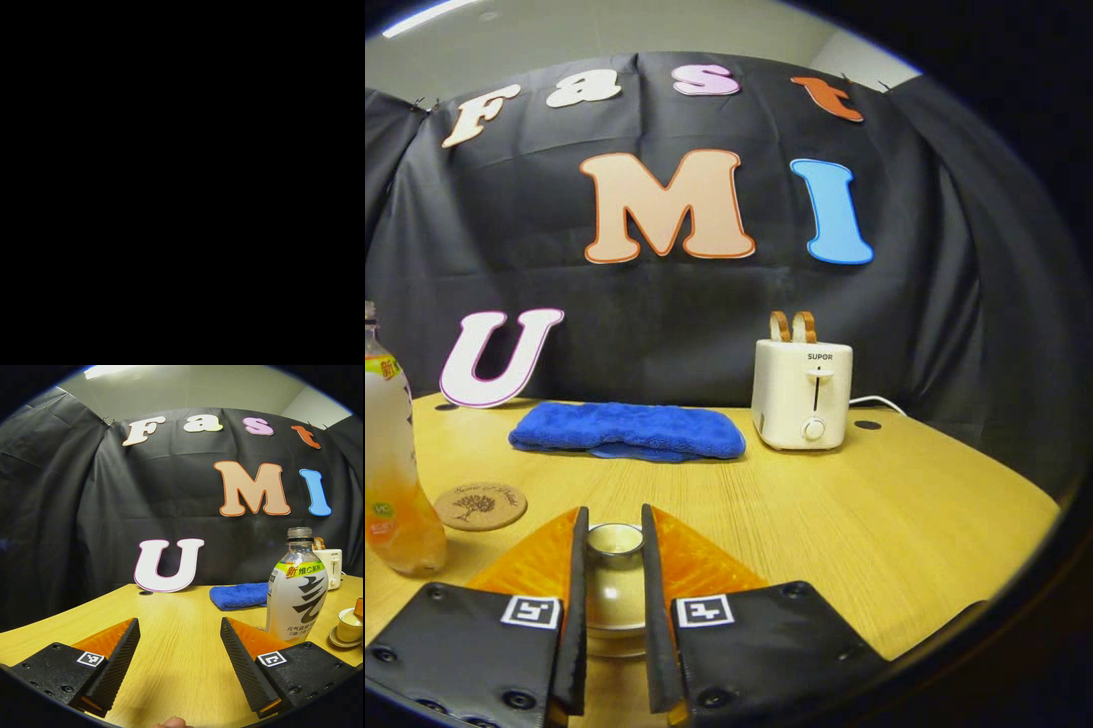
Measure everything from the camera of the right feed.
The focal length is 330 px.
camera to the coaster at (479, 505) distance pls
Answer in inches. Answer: About 8.4 inches.
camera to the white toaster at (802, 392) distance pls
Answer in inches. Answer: About 17.7 inches.
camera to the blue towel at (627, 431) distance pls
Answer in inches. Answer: About 16.2 inches.
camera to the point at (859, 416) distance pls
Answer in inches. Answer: About 26.3 inches.
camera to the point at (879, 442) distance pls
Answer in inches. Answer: About 19.7 inches.
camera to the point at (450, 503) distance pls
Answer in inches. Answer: About 7.9 inches.
